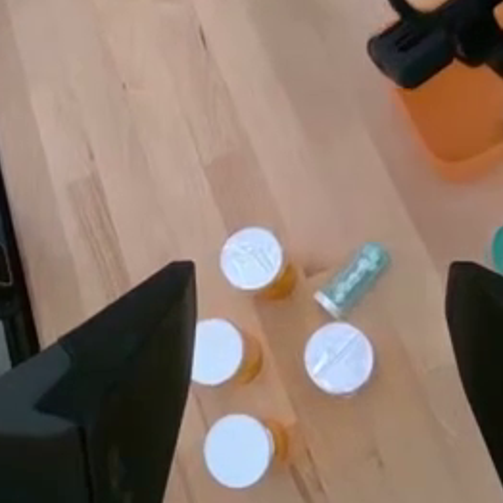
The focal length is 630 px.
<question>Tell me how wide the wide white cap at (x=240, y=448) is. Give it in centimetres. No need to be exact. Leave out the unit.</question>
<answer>4</answer>
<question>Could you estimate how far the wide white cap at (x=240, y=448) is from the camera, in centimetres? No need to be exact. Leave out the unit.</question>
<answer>41</answer>
